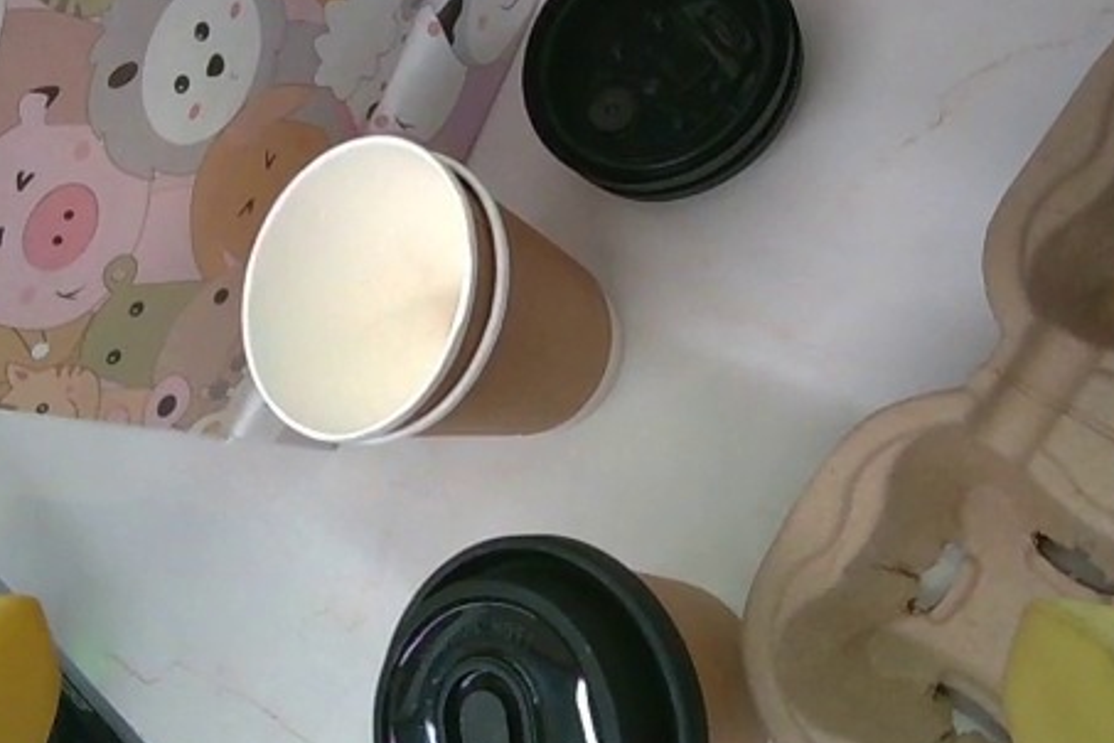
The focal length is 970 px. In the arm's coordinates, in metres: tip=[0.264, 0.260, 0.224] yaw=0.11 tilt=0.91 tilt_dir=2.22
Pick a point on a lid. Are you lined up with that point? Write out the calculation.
Lid: pixel (539, 719)
Going straight down, the gripper lands at: (947, 607)
Gap right in the picture ≈ -0.068 m
Gap up in the picture ≈ -0.023 m
Picture right, in the arm's axes = (cos(yaw), sin(yaw)) = (cos(0.11), sin(0.11)) = (0.994, 0.110)
Picture up, in the arm's axes = (-sin(yaw), cos(yaw)) = (-0.110, 0.994)
Move = gap right × picture right + gap up × picture up = -0.068 × (0.994, 0.110) + (-0.023) × (-0.110, 0.994) = (-0.065, -0.030) m
New position = tip + move = (0.264, 0.260) + (-0.065, -0.030) = (0.199, 0.230) m
Distance to move = √((-0.065)² + (-0.030)²) = 0.072 m
Lined up (within 0.02 m)? 0.072 ≥ 0.02, so no
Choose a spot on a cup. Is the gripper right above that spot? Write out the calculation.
Cup: pixel (409, 308)
Going straight down, the gripper lands at: (947, 607)
Gap right in the picture ≈ -0.109 m
Gap up in the picture ≈ 0.077 m
Picture right, in the arm's axes = (cos(yaw), sin(yaw)) = (cos(0.11), sin(0.11)) = (0.994, 0.110)
Picture up, in the arm's axes = (-sin(yaw), cos(yaw)) = (-0.110, 0.994)
Move = gap right × picture right + gap up × picture up = -0.109 × (0.994, 0.110) + 0.077 × (-0.110, 0.994) = (-0.117, 0.065) m
New position = tip + move = (0.264, 0.260) + (-0.117, 0.065) = (0.147, 0.325) m
Distance to move = √((-0.117)² + 0.065²) = 0.134 m
Lined up (within 0.02 m)? 0.134 ≥ 0.02, so no
